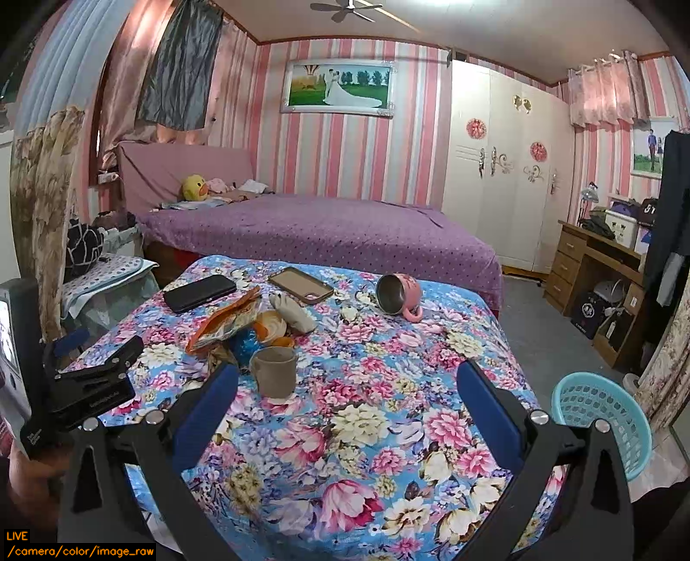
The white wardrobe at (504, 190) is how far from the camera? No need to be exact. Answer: 217 cm
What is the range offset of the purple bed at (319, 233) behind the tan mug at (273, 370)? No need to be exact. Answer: 92 cm
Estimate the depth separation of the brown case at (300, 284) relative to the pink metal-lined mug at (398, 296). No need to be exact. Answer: 8 cm
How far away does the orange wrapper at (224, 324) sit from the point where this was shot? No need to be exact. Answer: 32 cm
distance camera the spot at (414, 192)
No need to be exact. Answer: 289 cm
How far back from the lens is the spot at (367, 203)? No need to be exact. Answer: 243 cm
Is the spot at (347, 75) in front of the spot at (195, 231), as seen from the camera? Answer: no
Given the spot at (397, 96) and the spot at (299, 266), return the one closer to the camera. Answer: the spot at (299, 266)
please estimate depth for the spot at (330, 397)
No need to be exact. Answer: 30 cm
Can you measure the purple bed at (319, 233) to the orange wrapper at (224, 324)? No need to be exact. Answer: 92 cm
